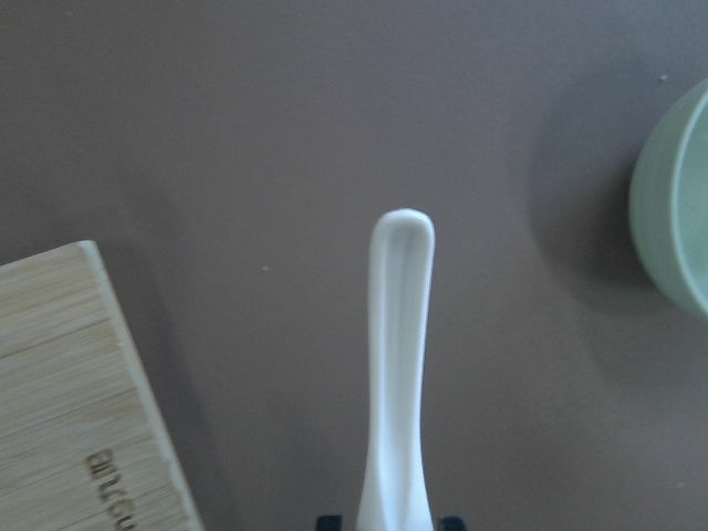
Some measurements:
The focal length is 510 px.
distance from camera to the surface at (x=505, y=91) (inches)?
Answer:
approximately 10.2 inches
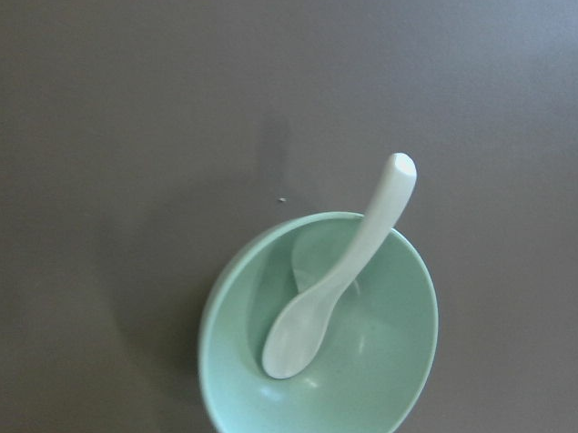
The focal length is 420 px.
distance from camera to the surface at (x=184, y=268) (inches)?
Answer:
approximately 9.1 inches
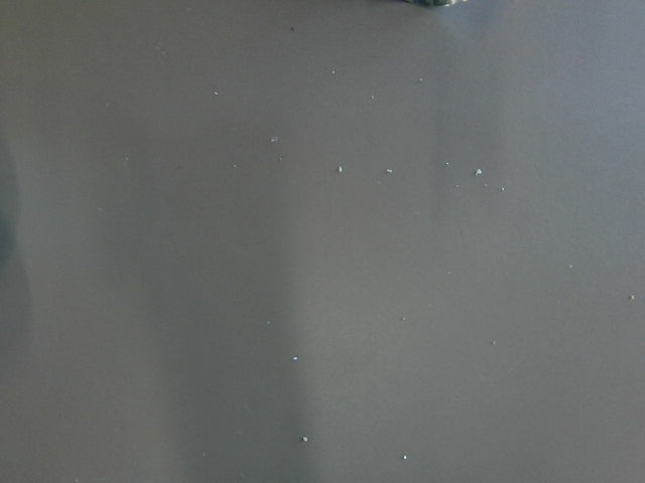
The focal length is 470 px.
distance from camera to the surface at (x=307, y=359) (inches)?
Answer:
approximately 11.7 inches
